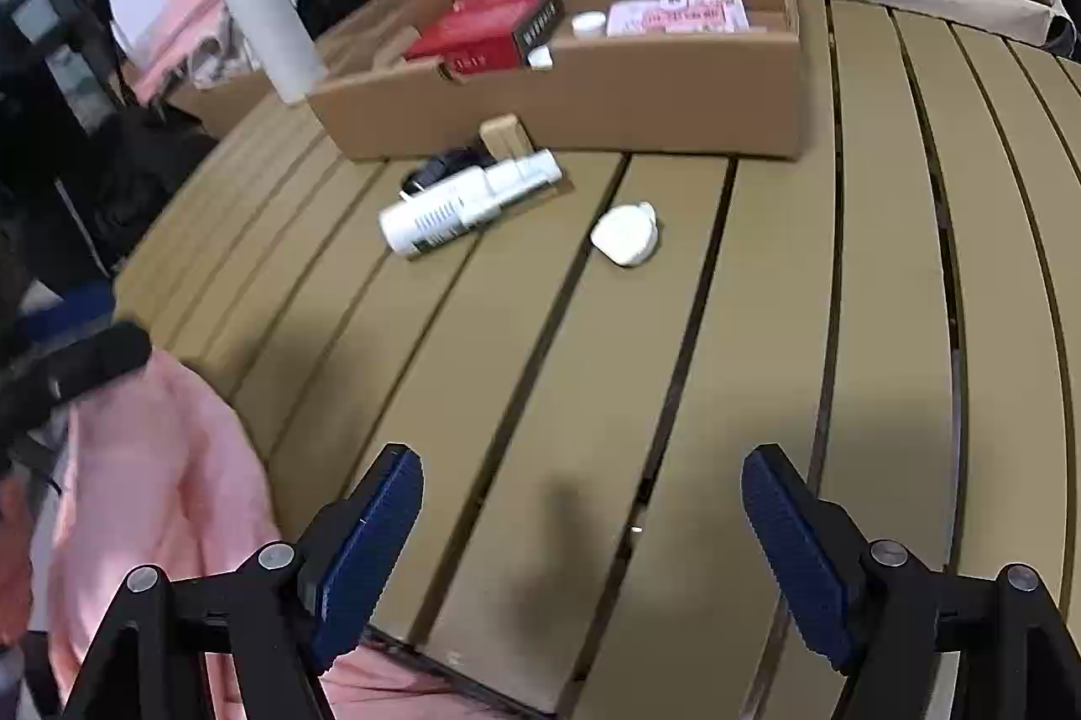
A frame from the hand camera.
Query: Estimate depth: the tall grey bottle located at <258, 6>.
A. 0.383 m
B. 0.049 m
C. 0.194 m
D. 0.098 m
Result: A
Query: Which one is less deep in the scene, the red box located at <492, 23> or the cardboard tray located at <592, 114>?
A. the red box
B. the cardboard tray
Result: B
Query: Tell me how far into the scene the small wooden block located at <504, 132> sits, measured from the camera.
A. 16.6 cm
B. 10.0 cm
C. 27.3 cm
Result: C
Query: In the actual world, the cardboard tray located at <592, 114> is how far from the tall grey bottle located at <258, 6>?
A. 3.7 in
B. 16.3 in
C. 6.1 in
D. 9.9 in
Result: B
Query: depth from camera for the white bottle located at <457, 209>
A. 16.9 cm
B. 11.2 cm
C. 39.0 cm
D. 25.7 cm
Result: D
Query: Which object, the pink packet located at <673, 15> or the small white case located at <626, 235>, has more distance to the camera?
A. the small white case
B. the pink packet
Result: B
